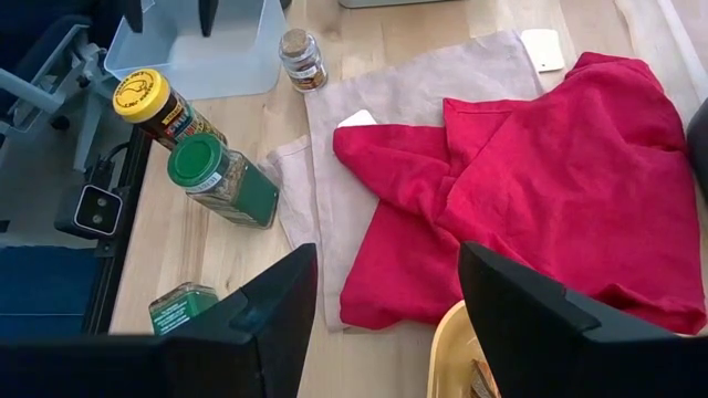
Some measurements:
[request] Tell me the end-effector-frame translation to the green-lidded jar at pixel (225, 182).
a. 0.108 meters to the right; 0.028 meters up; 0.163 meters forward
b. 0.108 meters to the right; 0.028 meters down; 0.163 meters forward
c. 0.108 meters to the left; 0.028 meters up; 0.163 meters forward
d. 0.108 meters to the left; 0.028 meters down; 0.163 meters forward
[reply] d
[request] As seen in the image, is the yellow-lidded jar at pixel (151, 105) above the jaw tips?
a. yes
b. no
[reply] a
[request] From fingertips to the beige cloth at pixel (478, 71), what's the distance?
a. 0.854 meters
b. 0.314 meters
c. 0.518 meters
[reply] b
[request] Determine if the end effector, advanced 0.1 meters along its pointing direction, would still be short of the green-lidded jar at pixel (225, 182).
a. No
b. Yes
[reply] b
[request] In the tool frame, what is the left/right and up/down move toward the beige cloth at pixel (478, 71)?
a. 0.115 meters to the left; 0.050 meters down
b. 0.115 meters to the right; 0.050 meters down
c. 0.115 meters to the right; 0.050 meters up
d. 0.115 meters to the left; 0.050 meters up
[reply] c
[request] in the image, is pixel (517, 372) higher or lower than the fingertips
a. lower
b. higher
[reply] a
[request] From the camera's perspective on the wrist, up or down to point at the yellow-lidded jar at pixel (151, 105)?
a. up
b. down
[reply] a
